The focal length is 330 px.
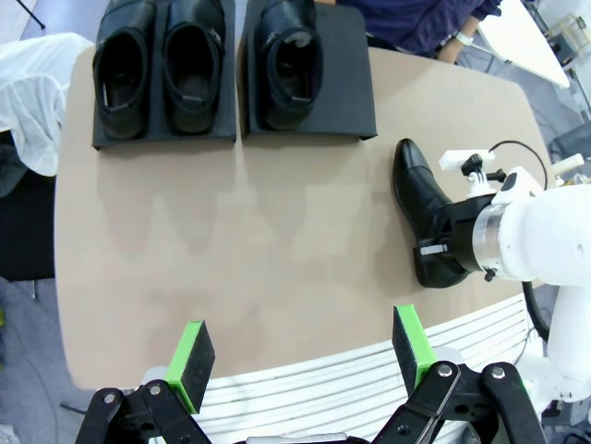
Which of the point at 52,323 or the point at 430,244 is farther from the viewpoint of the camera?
the point at 52,323

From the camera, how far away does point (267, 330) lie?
1.571 ft

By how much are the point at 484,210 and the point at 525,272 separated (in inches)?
3.64

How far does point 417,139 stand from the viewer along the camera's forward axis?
2.087 ft

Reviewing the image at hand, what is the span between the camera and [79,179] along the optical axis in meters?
0.44

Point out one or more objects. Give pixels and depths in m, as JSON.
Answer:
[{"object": "tan worktop", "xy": [231, 250], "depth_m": 0.491}]

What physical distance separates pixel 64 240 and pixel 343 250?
1.458 feet

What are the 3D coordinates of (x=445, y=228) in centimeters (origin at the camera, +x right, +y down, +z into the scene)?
(22.9, 0.2, 48.0)

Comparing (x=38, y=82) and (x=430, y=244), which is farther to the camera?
(x=38, y=82)

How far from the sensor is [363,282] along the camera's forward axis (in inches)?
21.12

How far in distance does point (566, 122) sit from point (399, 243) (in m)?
3.43

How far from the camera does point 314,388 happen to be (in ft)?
2.00

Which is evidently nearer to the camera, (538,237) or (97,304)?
(538,237)

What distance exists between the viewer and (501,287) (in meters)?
0.62

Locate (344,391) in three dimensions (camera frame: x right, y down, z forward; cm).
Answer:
(9.8, 33.3, 62.2)

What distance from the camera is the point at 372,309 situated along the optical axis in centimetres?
53.1

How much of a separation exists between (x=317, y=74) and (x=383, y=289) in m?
0.36

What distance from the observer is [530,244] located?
10.00 inches
